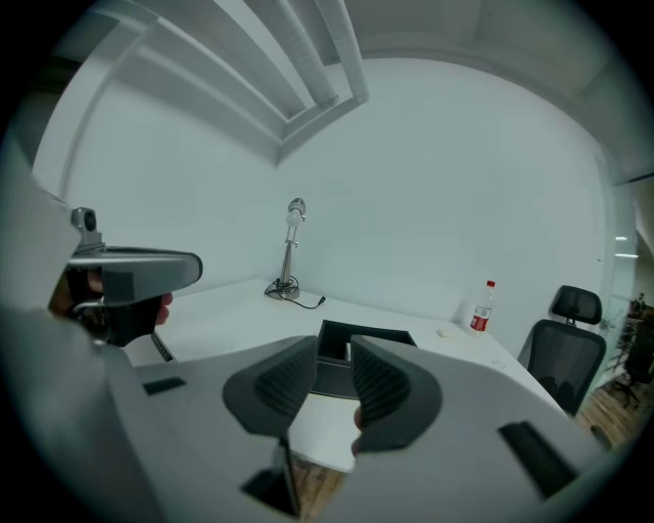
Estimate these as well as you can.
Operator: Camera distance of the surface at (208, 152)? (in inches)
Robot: Approximately 18.9 inches
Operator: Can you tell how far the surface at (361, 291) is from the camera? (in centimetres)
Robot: Approximately 72.2 centimetres
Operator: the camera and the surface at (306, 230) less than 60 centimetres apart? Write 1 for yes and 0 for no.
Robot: 0
